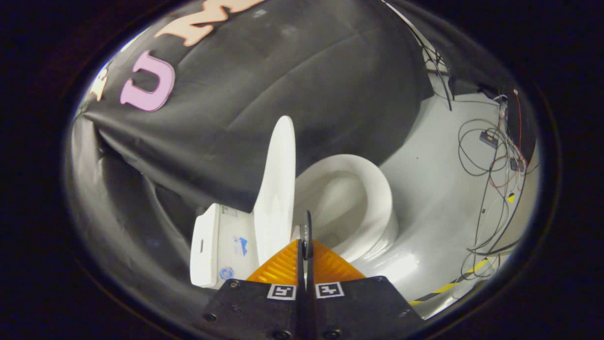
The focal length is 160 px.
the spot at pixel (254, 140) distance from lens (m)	0.501
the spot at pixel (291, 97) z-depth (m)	0.422
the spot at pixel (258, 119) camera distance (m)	0.458
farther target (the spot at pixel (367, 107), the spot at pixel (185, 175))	spot at pixel (185, 175)
